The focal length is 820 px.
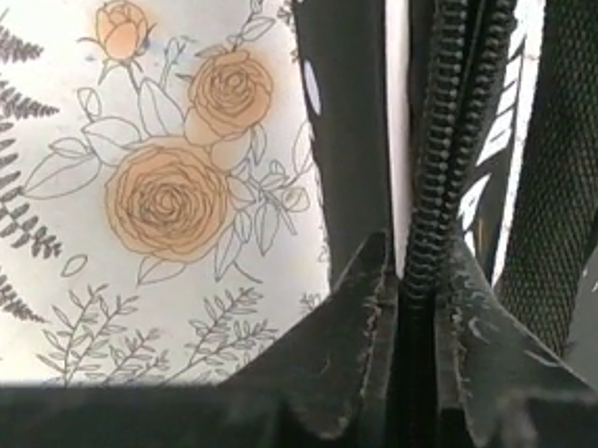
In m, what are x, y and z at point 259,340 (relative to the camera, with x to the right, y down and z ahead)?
(-0.004, 0.013, 0.097)

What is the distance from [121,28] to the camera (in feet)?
0.876

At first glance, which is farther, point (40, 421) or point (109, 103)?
point (109, 103)

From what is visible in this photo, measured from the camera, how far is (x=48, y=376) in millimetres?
281

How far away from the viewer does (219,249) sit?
0.920 feet

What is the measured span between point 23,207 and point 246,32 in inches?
3.53

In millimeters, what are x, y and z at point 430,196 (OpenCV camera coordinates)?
(19, -4, 115)

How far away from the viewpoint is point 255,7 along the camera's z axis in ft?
0.884

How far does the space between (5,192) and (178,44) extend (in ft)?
0.233

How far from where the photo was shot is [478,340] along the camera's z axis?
0.095 metres

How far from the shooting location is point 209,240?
280 millimetres

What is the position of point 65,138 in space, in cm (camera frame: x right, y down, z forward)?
(-7.3, -2.8, 27.1)

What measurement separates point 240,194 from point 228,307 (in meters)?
0.038

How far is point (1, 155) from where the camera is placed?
27.0 cm

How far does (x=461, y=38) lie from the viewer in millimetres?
108

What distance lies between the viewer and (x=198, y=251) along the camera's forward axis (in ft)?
0.918

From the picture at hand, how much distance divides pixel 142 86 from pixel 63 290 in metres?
0.070

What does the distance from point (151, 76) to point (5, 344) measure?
0.097 metres
